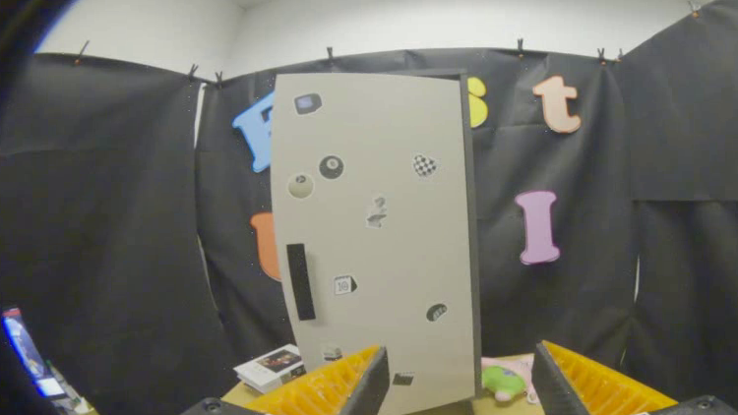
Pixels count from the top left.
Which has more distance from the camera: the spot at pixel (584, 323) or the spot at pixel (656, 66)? The spot at pixel (584, 323).
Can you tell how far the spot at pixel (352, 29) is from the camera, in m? 1.48 m.
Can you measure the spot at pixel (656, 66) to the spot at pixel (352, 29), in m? 1.45 m.
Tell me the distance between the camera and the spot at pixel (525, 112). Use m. 1.18 m.
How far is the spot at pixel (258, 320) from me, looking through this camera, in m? 1.26 m.
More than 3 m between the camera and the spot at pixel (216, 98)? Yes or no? No.
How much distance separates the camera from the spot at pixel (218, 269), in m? 1.28 m.
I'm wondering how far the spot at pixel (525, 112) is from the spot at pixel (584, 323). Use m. 1.08 m.
